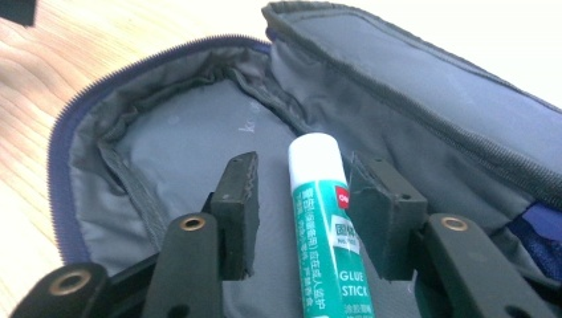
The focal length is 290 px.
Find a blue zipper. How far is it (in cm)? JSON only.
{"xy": [73, 248], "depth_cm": 10.8}
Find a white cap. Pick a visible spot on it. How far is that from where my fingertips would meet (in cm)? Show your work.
Where the fingertips would meet: pixel (303, 175), depth ≈ 11.2 cm
White cap: pixel (314, 155), depth ≈ 13.1 cm
Forward = object depth - fingertip depth = 13.1 - 11.2 = 1.9 cm
Right of the fingertips ≈ 0.7 cm
Down from the fingertips ≈ -0.8 cm
Distance = √(forward² + right² + down²) = √(1.9² + 0.7² + (-0.8)²) = 2.2 cm
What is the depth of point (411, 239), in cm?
7.0
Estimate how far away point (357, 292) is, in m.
0.099
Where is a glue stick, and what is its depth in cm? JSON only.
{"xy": [334, 286], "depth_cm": 9.9}
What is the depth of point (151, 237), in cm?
13.3
